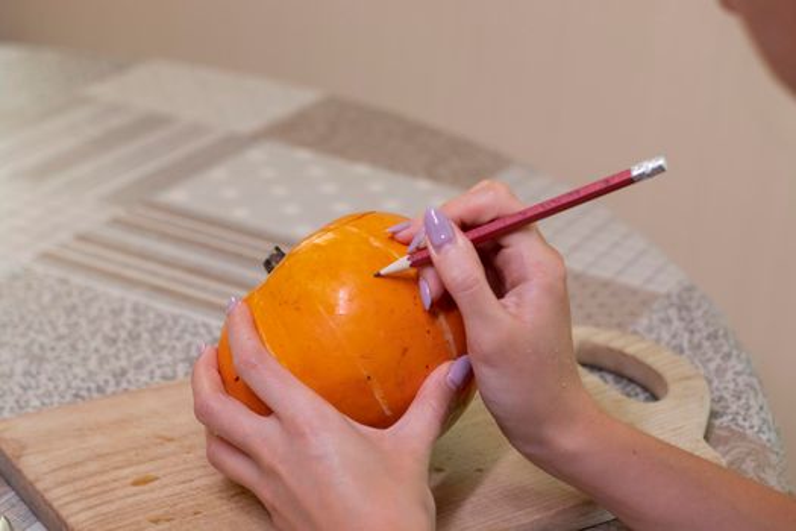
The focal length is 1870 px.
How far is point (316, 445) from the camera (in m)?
1.047
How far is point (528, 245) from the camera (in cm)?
110.4
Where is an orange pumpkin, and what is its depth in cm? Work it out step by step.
Pixel: (349, 322)
Endpoints: (261, 285), (470, 386)
Span in pixels = √((470 - 261)² + (386 - 285)²) = 232 px
Physical span ≈ 13.5 cm
Depth = focal length × physical span / span in pixels = 1870 × 13.5 / 232 = 108.8 cm
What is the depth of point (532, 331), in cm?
106.0
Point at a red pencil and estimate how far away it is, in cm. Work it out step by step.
Pixel: (540, 211)
Endpoints: (376, 275), (664, 163)
Span in pixels = √((664 - 376)² + (275 - 163)²) = 309 px
Physical span ≈ 17.3 cm
Depth = focal length × physical span / span in pixels = 1870 × 17.3 / 309 = 104.7 cm
